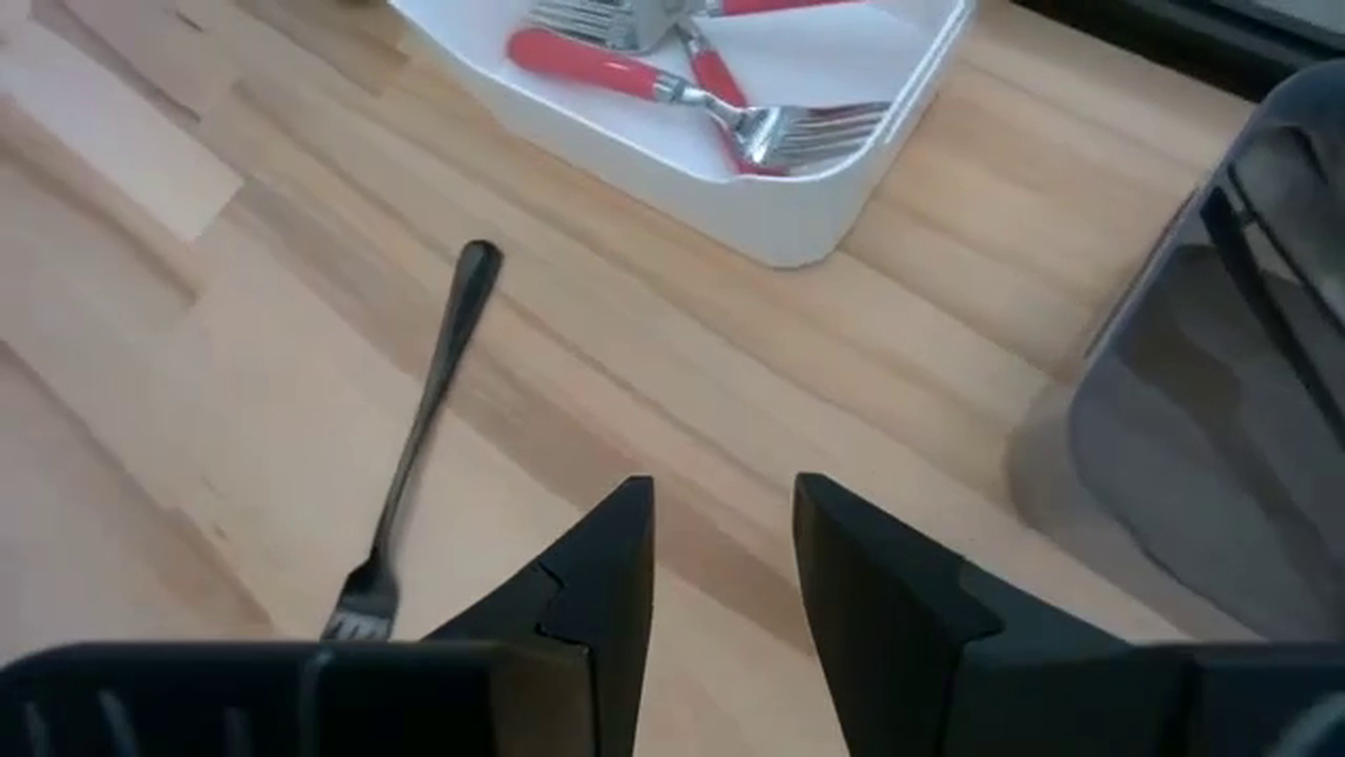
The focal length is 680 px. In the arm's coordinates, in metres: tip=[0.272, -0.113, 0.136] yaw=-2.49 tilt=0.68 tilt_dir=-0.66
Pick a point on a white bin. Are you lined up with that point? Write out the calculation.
White bin: at (810, 211)
Spot straight below the gripper: (779, 546)
Gap right in the picture ≈ 0.018 m
Gap up in the picture ≈ 0.101 m
Picture right, in the arm's axes = (cos(yaw), sin(yaw)) = (cos(-2.49), sin(-2.49)) = (-0.795, -0.606)
Picture up, in the arm's axes = (-sin(yaw), cos(yaw)) = (0.606, -0.795)
Move = gap right * picture right + gap up * picture up = 0.018 * (-0.795, -0.606) + 0.101 * (0.606, -0.795) = (0.047, -0.091) m
New position = tip + move = (0.272, -0.113) + (0.047, -0.091) = (0.319, -0.204) m
Length of the move = sqrt(0.047^2 + (-0.091)^2) = 0.102 m
Lined up (within 0.02 m)? 0.102 >= 0.02, so no
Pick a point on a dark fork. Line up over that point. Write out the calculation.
Dark fork: at (421, 430)
Spot straight below the gripper: (779, 546)
Gap right in the picture ≈ -0.143 m
Gap up in the picture ≈ 0.047 m
Picture right, in the arm's axes = (cos(yaw), sin(yaw)) = (cos(-2.49), sin(-2.49)) = (-0.795, -0.606)
Picture up, in the arm's axes = (-sin(yaw), cos(yaw)) = (0.606, -0.795)
Move = gap right * picture right + gap up * picture up = -0.143 * (-0.795, -0.606) + 0.047 * (0.606, -0.795) = (0.142, 0.049) m
New position = tip + move = (0.272, -0.113) + (0.142, 0.049) = (0.414, -0.064) m
Length of the move = sqrt(0.142^2 + 0.049^2) = 0.150 m
Lined up already (within 0.02 m)? 0.150 >= 0.02, so no
